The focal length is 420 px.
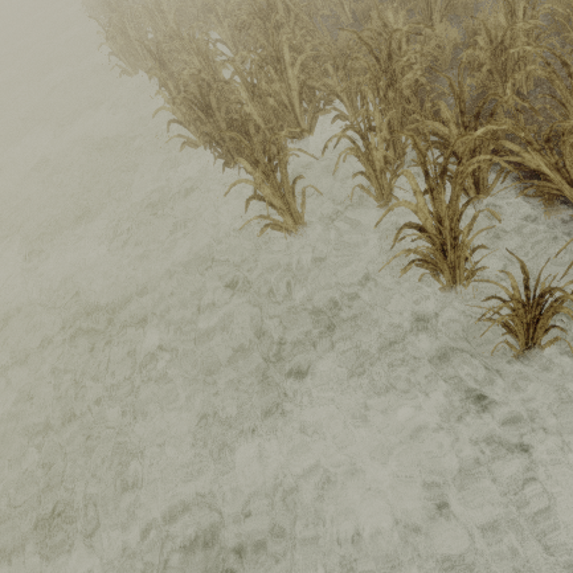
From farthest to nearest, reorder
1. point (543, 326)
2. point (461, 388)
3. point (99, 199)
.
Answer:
1. point (99, 199)
2. point (461, 388)
3. point (543, 326)

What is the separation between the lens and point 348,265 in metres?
5.16

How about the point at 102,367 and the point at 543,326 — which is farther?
the point at 102,367

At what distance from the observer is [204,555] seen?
12.8 ft

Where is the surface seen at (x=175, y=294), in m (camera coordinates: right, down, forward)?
(-1.60, 0.10, 5.89)

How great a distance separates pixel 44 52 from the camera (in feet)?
57.7

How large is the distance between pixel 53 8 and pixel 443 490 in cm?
3074

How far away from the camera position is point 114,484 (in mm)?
4570

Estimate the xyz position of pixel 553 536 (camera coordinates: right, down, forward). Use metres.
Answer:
(1.81, 1.70, 3.30)

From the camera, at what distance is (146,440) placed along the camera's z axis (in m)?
4.75

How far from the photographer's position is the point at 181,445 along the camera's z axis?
4.57 m

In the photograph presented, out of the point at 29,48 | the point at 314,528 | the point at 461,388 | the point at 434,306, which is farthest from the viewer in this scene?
the point at 29,48

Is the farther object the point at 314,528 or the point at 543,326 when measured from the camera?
the point at 314,528

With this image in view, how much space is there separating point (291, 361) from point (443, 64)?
449 cm

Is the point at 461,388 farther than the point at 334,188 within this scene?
No

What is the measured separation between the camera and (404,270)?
13.7 ft

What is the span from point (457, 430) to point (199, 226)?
4455 mm

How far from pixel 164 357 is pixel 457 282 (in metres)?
3.47

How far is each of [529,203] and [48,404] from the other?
20.7 ft

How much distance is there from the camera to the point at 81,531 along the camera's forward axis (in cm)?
440

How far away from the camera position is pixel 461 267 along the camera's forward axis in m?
3.97

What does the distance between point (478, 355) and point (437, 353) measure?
34 cm

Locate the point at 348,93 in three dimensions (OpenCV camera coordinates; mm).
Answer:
(848, -2735, 5925)
